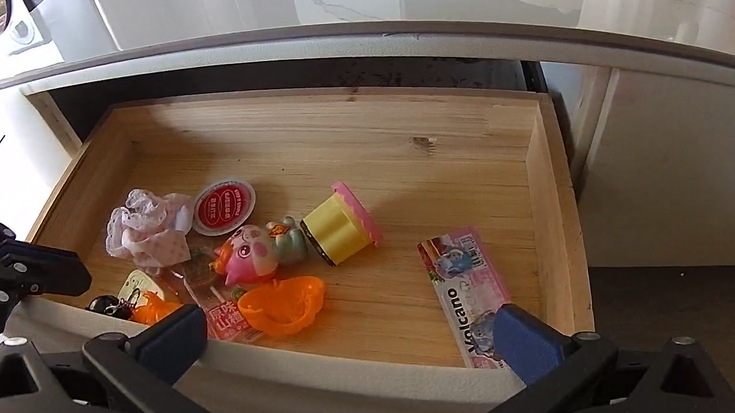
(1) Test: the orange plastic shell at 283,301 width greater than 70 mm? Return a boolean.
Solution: false
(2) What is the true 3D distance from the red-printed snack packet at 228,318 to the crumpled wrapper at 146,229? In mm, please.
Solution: 100 mm
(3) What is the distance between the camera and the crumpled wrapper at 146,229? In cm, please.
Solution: 31.5 cm
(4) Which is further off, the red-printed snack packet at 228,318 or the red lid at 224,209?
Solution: the red lid
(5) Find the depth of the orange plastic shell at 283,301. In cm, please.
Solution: 28.5 cm
